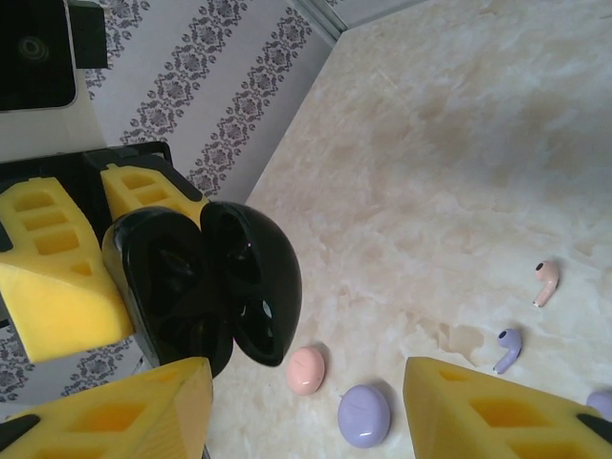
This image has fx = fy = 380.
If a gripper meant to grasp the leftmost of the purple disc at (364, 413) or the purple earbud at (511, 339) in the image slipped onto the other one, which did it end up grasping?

The purple earbud.

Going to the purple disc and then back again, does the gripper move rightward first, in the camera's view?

Yes.

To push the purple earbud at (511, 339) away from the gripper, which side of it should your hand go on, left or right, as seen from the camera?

Left.

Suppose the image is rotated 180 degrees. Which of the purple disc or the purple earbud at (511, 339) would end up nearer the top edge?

The purple disc.

